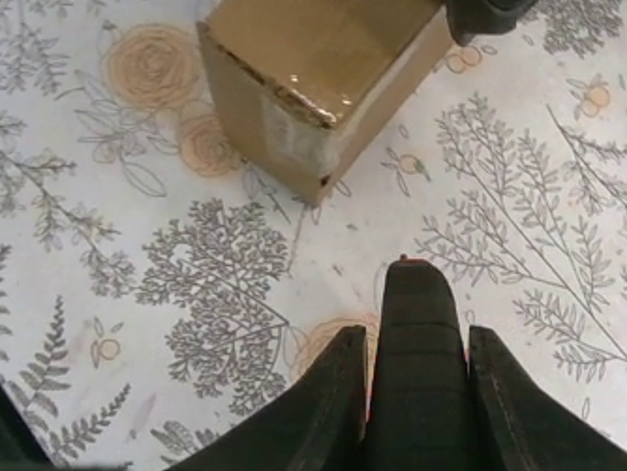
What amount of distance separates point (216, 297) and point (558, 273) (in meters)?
0.141

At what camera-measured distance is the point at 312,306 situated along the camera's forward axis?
0.299 metres

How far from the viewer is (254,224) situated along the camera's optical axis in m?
0.306

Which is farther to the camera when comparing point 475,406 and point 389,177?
point 389,177

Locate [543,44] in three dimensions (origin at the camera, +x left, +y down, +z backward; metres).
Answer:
(-0.104, -0.087, -0.325)

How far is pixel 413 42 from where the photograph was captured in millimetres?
223

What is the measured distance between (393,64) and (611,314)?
15.2 cm

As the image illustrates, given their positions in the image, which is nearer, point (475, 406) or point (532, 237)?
point (475, 406)

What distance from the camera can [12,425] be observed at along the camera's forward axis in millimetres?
292

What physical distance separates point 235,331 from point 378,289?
0.058 m

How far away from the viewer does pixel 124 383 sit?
0.292 meters

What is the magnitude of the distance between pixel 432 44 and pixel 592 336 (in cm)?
13.9

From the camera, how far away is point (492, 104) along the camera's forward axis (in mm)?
318

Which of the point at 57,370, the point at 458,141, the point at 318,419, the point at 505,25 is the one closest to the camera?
the point at 318,419

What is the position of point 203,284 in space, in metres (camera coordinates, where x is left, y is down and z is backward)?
(0.042, 0.019, -0.300)

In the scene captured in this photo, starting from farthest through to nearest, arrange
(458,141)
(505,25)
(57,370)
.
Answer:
(458,141), (57,370), (505,25)

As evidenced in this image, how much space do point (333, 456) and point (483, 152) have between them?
24.7 cm

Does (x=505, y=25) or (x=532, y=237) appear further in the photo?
(x=532, y=237)

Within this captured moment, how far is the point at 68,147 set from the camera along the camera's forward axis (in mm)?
312

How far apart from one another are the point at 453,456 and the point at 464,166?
0.243 meters

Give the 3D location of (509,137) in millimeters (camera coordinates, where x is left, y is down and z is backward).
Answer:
(-86, -43, -315)

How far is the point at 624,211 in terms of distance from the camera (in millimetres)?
308

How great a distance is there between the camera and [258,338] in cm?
29.6
